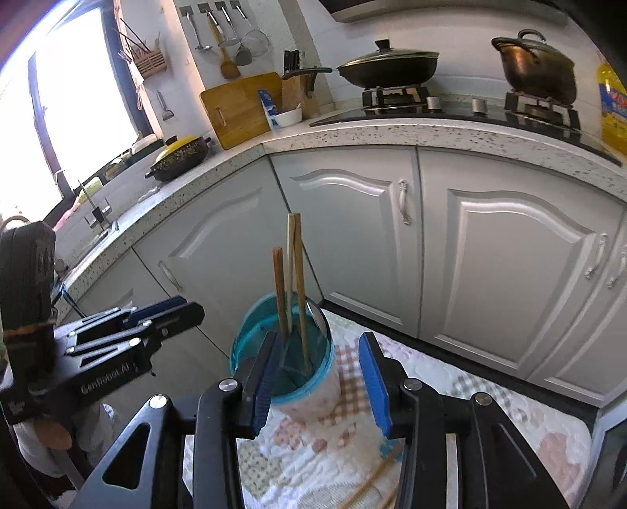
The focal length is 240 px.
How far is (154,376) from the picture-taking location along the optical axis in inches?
21.36

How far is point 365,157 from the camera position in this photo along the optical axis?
46.8 centimetres

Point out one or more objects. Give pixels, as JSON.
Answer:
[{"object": "cup", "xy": [313, 364]}, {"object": "cloth", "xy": [512, 399]}]

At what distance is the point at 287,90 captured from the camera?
77.7cm

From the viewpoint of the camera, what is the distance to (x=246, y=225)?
69.4cm

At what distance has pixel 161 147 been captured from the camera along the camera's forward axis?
817 millimetres

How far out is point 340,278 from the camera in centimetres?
89.1

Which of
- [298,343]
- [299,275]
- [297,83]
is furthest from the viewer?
[297,83]

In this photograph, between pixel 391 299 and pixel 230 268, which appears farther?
pixel 391 299

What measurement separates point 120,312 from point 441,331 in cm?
80.0

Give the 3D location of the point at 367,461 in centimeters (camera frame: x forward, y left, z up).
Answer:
(22.9, -6.3, -22.6)

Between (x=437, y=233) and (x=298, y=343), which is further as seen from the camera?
(x=437, y=233)

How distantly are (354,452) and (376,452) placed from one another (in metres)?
0.03

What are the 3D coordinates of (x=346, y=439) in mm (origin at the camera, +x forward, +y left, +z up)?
(260, -39, -208)

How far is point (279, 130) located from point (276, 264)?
71.1 centimetres

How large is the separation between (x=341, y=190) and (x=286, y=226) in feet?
0.93

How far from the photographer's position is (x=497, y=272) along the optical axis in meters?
0.43

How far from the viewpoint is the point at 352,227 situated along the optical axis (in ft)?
2.15
